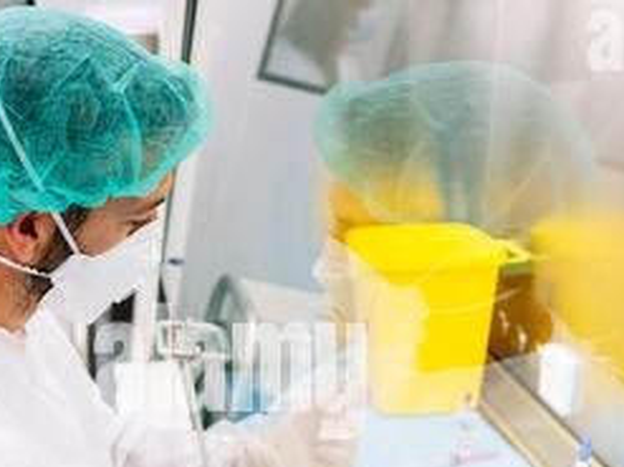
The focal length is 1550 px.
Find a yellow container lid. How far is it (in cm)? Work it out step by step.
Location: (425, 248)
Edges: (344, 241), (511, 251)
Apparent span = √((511 − 344)² + (251 − 241)²) = 167 px
Physical span ≈ 22.3 cm
Depth = focal length × physical span ÷ apparent span = 1550 × 22.3 ÷ 167 = 207.0 cm
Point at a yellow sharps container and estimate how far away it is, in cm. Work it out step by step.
Location: (425, 311)
Edges: (420, 412), (430, 225)
Apparent span = √((430 − 420)² + (412 − 225)²) = 187 px
Physical span ≈ 25.0 cm
Depth = focal length × physical span ÷ apparent span = 1550 × 25.0 ÷ 187 = 207.2 cm
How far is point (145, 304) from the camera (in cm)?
254.7
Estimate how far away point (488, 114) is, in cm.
211.9
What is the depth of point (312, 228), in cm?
221.0
